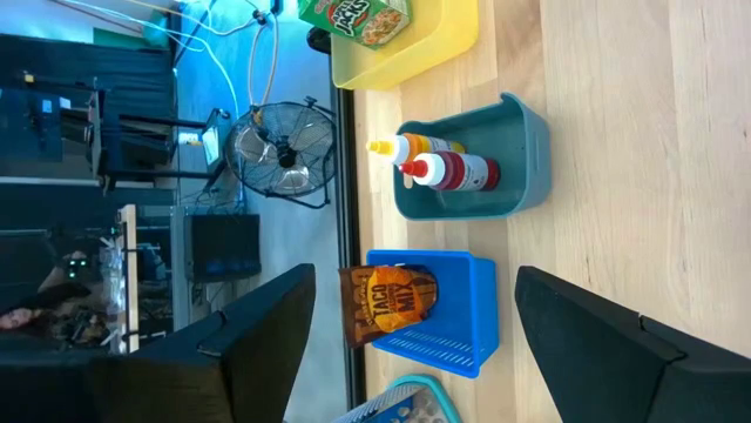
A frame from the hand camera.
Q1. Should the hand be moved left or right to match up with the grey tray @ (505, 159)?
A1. right

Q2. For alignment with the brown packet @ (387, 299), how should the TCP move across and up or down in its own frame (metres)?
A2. left: 0.002 metres and down: 0.167 metres

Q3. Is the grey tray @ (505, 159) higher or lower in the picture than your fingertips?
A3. higher

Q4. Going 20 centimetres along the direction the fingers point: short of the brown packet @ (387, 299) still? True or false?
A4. true

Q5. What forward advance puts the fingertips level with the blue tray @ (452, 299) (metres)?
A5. 0.272 metres

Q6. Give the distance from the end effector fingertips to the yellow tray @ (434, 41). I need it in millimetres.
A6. 336 millimetres

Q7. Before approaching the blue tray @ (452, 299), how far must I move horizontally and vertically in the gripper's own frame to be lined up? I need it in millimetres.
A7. right: 71 millimetres and down: 178 millimetres

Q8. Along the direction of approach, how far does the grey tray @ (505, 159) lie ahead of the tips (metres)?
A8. 0.274 metres

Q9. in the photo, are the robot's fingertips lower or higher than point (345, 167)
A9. lower

